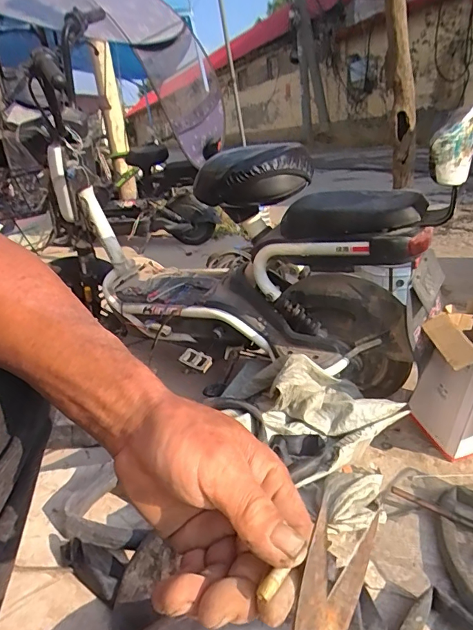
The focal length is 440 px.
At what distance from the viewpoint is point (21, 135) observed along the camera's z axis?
4.035 ft

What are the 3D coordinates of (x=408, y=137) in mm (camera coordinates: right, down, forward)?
(662, -681, 1670)

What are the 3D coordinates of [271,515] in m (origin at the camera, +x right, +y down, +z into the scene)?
(0.018, 0.103, 0.223)

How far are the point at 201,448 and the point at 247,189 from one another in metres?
0.786

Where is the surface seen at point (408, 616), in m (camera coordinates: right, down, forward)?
(0.248, 0.433, 0.626)

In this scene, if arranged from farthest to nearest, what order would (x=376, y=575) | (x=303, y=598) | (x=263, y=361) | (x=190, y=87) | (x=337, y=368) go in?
(x=190, y=87)
(x=263, y=361)
(x=337, y=368)
(x=376, y=575)
(x=303, y=598)

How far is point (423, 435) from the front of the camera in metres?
1.066

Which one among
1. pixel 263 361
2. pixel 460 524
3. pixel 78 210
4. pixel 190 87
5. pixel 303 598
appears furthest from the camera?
pixel 190 87

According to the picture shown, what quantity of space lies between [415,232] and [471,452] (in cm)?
54.7

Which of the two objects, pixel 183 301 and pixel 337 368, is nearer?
pixel 337 368

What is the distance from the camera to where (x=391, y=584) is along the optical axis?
711mm

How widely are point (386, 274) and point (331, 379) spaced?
91.9cm

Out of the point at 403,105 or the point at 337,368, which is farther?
the point at 403,105

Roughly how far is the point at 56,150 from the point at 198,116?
4.561ft

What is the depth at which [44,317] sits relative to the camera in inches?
11.80

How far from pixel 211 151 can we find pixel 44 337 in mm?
2440

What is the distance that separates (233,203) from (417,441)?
2.378 ft

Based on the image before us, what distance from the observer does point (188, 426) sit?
9.59 inches

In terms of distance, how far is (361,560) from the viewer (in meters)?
0.218

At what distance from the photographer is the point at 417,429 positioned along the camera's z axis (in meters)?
1.077

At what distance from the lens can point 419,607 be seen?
636 mm

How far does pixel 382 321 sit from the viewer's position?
1026mm

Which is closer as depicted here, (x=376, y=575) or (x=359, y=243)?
(x=376, y=575)
